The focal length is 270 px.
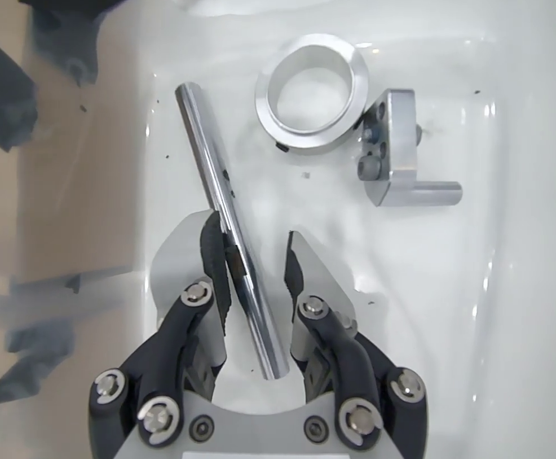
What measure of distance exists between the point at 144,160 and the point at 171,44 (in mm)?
65

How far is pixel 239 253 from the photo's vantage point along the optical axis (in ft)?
0.413

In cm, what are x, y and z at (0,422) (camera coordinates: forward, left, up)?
(8.4, 10.6, -7.4)

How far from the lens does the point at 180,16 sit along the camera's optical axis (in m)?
0.143

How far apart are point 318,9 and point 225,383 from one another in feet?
0.627

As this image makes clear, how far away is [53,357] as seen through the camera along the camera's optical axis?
106mm

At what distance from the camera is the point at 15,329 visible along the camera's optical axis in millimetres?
92

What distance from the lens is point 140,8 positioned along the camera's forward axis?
5.74 inches

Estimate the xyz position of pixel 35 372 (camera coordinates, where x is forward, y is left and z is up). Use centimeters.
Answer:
(9.8, 10.2, -6.0)

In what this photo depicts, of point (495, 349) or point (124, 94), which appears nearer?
point (495, 349)

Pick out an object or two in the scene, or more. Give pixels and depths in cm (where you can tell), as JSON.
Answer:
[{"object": "metal ring", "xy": [311, 91]}, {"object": "thin steel rod", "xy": [224, 185], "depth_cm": 13.1}, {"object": "pin", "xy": [398, 157], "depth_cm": 10.1}]

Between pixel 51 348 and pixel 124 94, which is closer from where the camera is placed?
pixel 51 348

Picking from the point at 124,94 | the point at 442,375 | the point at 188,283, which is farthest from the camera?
the point at 124,94

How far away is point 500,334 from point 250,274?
0.111m

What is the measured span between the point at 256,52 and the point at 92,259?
0.429 feet

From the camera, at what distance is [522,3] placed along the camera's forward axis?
0.110 m

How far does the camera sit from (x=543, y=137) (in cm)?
11.0

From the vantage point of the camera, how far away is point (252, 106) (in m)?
0.134
